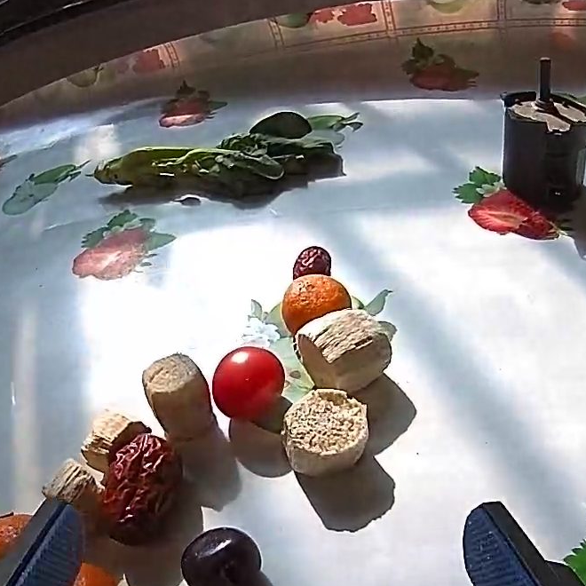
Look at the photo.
Taking x as the pixel column, increasing rightward, which object would argmax over x return: the red tomato at pixel (248, 381) or the wrinkled red date? Return JSON.
=> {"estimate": "the red tomato"}
If you widened the canvas to add room next to the red tomato at pixel (248, 381) on the side away from the wrinkled red date, which edge would you extend, right or left? Return JSON.
=> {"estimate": "right"}
Counting pixel rows from the top of the image, which of the dark plum or the red tomato at pixel (248, 381) has the lower row index? Return JSON.
=> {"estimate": "the red tomato"}
